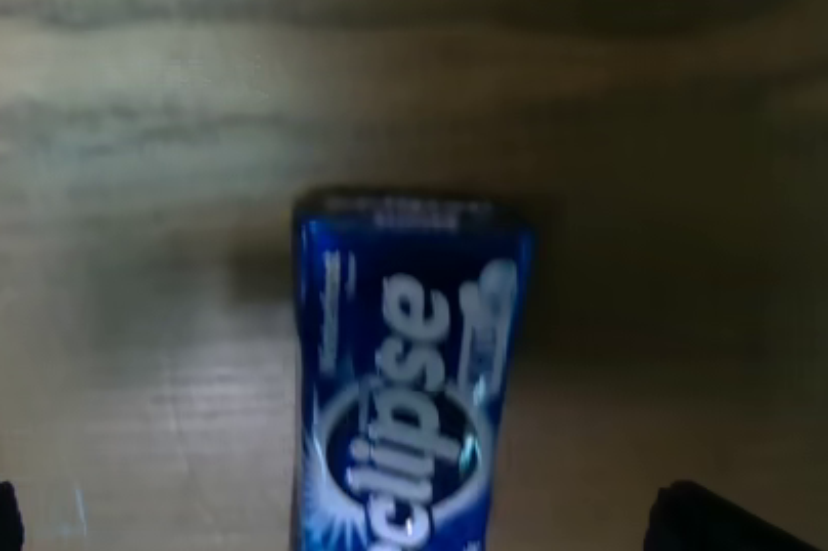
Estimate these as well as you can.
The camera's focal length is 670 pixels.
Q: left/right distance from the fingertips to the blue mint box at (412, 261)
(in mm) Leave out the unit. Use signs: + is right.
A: 10
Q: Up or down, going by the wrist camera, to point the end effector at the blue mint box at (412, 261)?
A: up
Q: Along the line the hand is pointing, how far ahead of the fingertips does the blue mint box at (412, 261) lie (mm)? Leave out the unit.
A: 19
